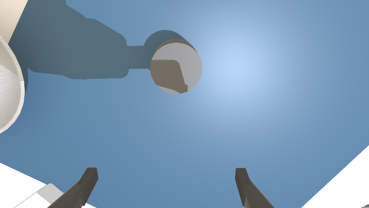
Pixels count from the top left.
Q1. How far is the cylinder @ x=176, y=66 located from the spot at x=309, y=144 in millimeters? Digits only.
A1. 174

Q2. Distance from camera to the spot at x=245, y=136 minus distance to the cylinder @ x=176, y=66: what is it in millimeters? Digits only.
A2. 61

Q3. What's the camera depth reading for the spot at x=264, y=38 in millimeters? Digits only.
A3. 219

